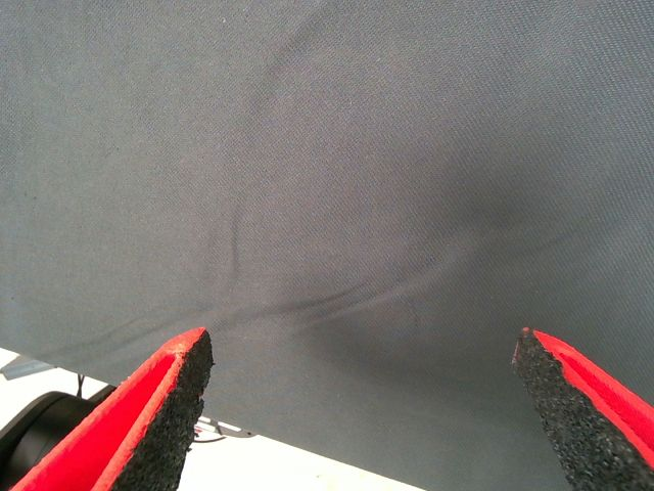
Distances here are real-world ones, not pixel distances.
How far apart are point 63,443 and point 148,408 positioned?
0.042 ft

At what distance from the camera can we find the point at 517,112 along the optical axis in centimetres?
12.8

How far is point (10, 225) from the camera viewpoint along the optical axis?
16.6cm

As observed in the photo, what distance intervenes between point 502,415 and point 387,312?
6.8 cm

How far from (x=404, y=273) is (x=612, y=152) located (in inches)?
3.16

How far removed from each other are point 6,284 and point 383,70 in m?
0.19

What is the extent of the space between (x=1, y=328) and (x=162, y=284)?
8.9 cm

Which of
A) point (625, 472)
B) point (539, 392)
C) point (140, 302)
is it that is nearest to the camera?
point (625, 472)

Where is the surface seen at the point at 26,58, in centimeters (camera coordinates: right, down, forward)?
(-11.2, -7.1, 14.3)

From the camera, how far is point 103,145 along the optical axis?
150 millimetres

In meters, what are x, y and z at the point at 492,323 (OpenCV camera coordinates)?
(0.063, 0.028, 0.153)

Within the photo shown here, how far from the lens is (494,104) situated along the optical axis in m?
0.13

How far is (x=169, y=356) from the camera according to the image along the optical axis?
0.08 meters

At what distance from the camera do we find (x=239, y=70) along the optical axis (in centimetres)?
13.5

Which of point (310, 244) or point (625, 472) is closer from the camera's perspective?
point (625, 472)

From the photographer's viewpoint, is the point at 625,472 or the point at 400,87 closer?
the point at 625,472

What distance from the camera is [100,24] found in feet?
0.45

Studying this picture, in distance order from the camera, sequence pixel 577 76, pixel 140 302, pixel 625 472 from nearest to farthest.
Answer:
pixel 625 472
pixel 577 76
pixel 140 302

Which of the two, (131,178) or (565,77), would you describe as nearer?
(565,77)

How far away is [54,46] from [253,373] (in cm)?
14.8

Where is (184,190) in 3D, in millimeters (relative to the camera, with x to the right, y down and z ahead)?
(-56, -24, 152)

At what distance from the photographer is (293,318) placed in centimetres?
16.4

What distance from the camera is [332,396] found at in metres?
0.17
